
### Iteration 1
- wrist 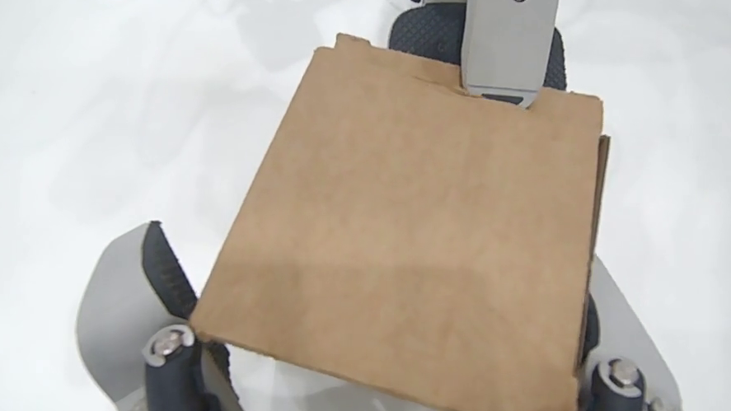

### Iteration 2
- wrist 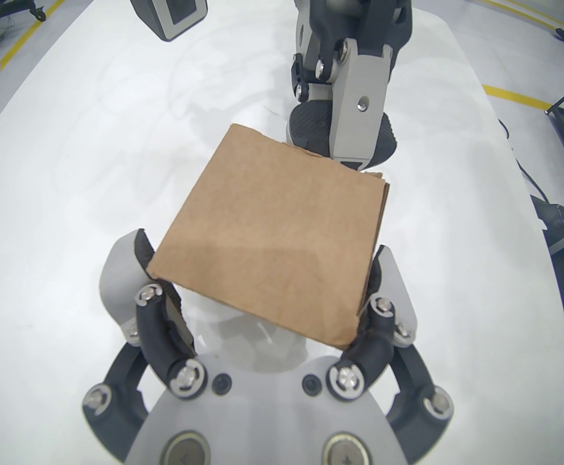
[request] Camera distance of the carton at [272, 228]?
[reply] 3.6 inches
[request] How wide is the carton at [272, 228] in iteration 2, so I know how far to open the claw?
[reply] 3.3 inches
